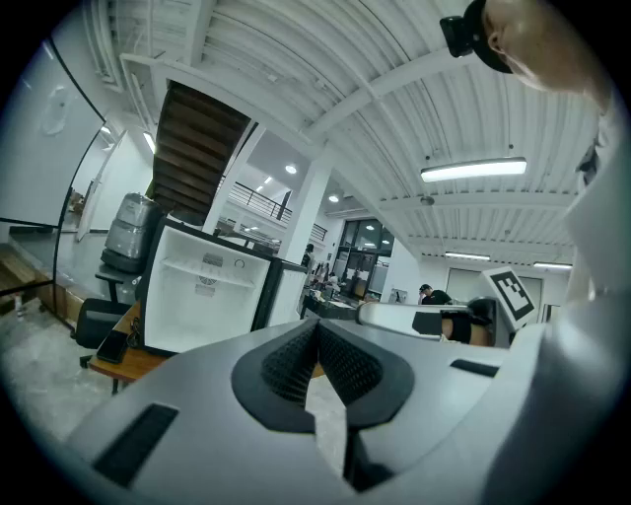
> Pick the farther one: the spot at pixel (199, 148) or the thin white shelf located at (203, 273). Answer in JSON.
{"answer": "spot at pixel (199, 148)"}
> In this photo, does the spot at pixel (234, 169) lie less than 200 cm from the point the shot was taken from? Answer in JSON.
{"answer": true}
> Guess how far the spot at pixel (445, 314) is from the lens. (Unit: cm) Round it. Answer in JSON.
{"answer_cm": 10}
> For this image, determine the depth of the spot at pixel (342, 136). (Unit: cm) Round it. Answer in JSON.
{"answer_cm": 157}
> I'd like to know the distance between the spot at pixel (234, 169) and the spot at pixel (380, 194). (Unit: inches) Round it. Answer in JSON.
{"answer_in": 92}
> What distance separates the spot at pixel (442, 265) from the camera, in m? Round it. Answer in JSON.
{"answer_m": 3.97}
